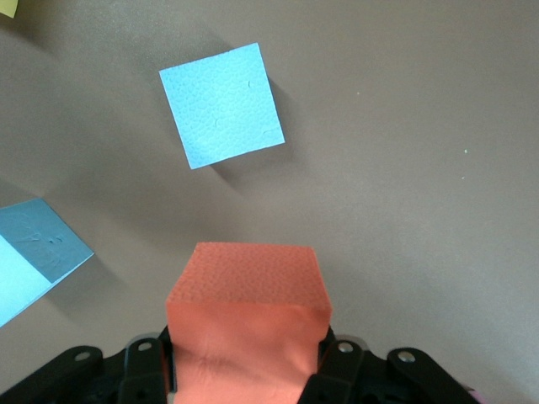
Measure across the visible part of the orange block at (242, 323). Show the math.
Physical size ≈ 5.9 cm
Edge pixels: (168, 323), (328, 323)
Size in the image = 328 - 168 = 160 px
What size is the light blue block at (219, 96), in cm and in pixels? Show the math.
Physical size ≈ 5.8 cm
Edge pixels: (208, 57), (236, 155)
Size in the image = √((236 - 208)² + (155 - 57)²) = 102 px
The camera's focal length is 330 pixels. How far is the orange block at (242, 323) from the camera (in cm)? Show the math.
Distance from the camera = focal length · physical size / size in the image = 330 · 5.9 / 160 = 12.2 cm
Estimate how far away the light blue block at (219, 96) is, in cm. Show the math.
Distance from the camera = focal length · physical size / size in the image = 330 · 5.8 / 102 = 18.8 cm
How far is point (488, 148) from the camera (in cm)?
26.6
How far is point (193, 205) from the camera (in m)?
0.264
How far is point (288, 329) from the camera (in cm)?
12.1
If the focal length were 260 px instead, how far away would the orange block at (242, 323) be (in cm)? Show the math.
Distance from the camera = focal length · physical size / size in the image = 260 · 5.9 / 160 = 9.6 cm
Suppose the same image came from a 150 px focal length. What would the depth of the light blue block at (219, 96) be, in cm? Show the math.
Distance from the camera = focal length · physical size / size in the image = 150 · 5.8 / 102 = 8.5 cm
